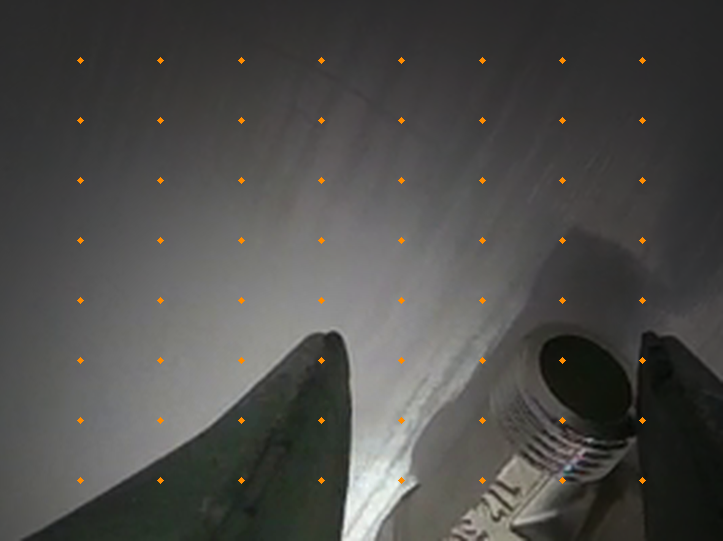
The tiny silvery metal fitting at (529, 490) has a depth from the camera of sixteen centimetres.
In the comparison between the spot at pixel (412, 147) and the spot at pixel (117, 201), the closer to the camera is the spot at pixel (412, 147).
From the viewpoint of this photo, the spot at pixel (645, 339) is fourteen centimetres away.
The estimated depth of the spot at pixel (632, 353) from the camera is sixteen centimetres.
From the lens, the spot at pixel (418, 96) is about fourteen centimetres away.
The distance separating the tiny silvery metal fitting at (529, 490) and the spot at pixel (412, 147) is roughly five centimetres.
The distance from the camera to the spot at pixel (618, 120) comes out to fourteen centimetres.
